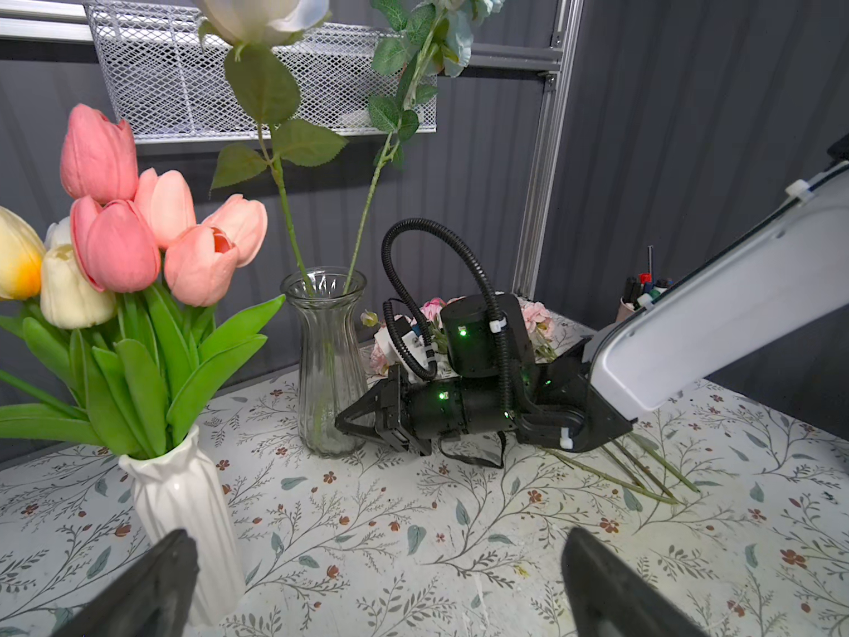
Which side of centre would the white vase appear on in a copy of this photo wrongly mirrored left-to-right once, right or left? right
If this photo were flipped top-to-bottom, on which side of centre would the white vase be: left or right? left
